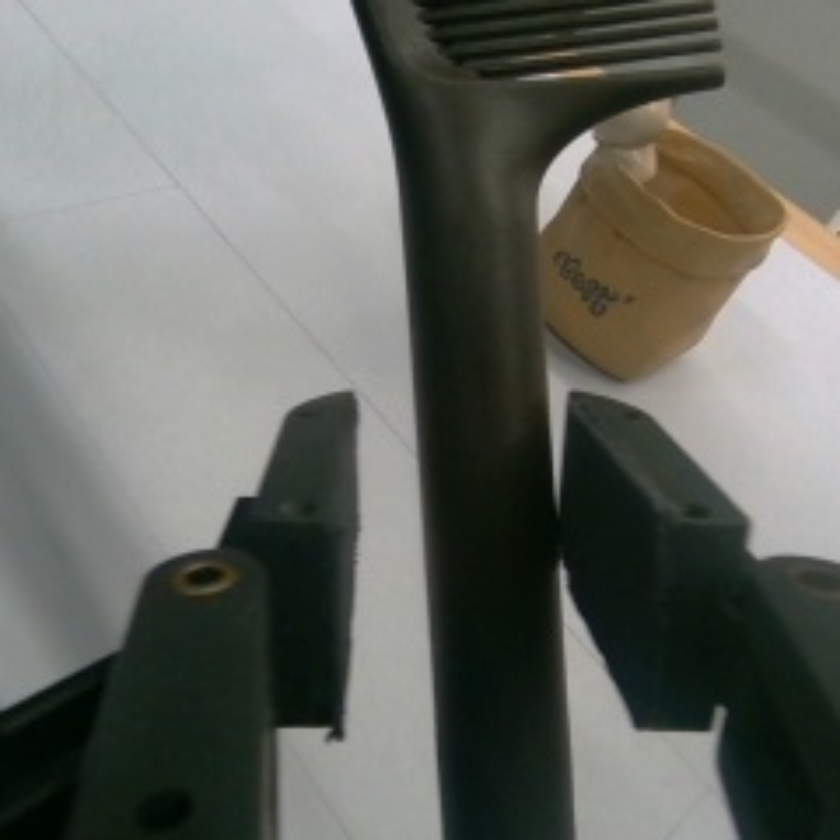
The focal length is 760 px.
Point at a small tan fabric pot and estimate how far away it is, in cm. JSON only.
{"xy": [652, 246], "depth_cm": 27.6}
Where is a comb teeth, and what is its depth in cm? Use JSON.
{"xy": [509, 40], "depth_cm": 9.9}
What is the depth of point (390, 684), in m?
0.214
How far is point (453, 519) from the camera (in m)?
0.092
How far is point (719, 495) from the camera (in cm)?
7.8
